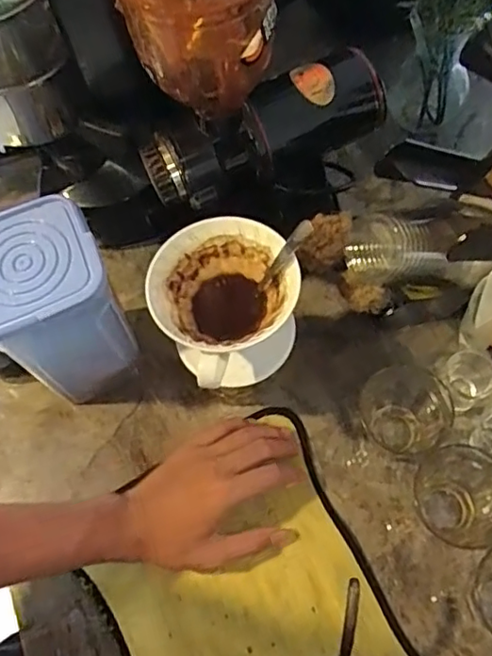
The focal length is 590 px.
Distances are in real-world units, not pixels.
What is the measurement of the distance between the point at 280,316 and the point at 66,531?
0.21 meters

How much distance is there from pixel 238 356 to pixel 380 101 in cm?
25.7

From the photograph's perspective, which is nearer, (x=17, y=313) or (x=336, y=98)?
(x=17, y=313)

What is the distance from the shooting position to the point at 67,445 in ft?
1.94

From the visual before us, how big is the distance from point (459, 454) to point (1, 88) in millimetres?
484

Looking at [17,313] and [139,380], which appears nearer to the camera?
[17,313]

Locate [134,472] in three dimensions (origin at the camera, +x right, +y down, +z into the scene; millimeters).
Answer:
(-105, 136, 576)

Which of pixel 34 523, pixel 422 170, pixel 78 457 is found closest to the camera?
pixel 34 523

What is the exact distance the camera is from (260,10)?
13.91 inches

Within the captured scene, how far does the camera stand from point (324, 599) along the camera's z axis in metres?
0.51

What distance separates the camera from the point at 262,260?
47.3 cm

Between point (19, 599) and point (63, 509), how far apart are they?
0.14m

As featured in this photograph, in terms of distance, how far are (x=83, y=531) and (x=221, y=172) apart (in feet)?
0.99

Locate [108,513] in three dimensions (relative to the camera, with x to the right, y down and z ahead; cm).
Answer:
(-10.0, 13.6, 44.9)

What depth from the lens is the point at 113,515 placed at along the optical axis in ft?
1.47

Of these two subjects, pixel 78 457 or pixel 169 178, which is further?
pixel 78 457

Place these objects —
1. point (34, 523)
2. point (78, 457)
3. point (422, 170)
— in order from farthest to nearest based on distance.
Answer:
point (78, 457), point (422, 170), point (34, 523)

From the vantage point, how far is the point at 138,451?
583 millimetres

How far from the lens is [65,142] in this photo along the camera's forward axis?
555 mm

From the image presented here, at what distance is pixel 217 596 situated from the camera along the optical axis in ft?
1.70

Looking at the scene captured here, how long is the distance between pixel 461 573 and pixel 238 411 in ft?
0.80

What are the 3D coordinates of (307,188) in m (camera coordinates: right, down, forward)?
(0.058, -0.131, 0.544)

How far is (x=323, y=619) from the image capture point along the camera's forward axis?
502 millimetres
